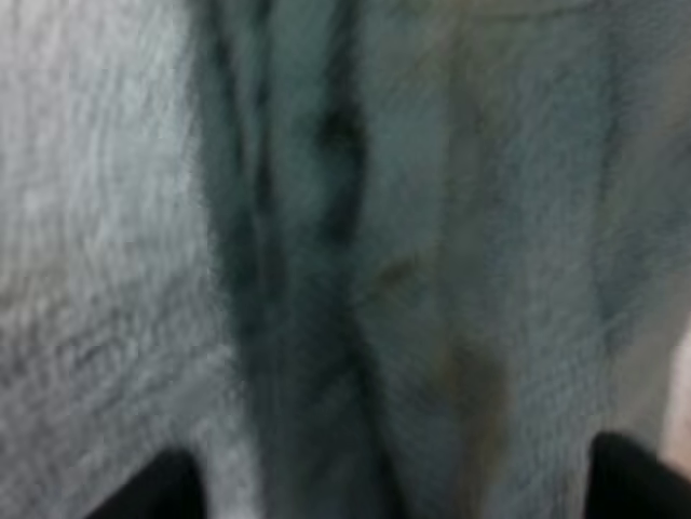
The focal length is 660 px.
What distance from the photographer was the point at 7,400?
0.364 feet

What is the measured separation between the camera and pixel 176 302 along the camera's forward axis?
12.9 centimetres

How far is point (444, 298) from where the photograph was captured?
0.139 metres

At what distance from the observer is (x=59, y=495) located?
0.120 m

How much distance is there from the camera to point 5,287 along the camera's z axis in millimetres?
108

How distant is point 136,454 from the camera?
12.8 cm
